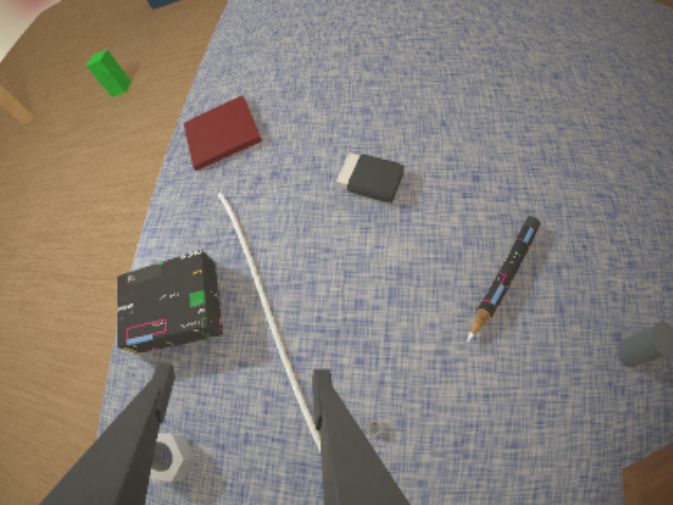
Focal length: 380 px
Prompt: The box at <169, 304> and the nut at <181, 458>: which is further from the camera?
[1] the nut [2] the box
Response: 2

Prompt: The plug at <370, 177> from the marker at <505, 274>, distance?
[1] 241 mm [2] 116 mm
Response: 2

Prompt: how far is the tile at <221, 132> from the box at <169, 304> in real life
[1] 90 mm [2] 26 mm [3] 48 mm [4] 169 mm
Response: 4

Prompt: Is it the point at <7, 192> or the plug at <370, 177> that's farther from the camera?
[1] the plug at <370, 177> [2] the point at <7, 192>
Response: 2

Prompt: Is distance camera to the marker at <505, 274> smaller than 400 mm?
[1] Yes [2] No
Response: 1

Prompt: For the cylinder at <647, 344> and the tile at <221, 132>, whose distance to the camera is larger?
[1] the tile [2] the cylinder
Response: 1

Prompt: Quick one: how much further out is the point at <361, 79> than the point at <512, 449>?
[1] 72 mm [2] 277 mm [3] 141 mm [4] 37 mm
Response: 3

